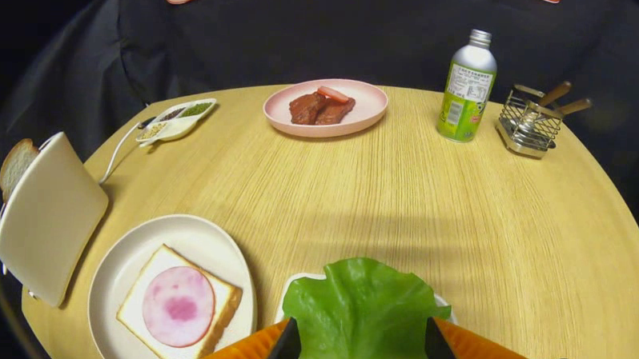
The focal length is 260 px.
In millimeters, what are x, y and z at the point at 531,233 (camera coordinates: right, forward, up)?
(228, 212, -59)

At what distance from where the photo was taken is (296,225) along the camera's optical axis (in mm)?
261

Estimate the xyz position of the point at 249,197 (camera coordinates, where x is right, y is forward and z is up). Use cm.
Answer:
(-8.3, 30.1, -2.2)

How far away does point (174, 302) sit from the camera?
171mm

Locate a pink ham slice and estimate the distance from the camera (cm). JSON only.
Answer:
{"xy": [178, 305], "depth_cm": 16.9}

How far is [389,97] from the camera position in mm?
474

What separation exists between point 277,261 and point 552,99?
0.41 meters

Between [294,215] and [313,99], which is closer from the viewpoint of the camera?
[294,215]

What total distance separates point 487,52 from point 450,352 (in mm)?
351

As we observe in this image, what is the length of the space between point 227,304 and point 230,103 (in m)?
0.50

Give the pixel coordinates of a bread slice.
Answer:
(14, 164)

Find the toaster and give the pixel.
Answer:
(50, 217)

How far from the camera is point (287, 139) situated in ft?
1.29

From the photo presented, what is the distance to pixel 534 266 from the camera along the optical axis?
0.601 feet

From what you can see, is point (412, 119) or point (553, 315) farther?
point (412, 119)

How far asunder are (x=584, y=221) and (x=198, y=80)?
107.6 cm

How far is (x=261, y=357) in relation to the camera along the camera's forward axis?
8.9 cm

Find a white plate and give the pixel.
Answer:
(121,265)

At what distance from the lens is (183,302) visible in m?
0.17

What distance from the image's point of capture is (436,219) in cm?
24.5

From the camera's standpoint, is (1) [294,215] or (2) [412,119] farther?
(2) [412,119]
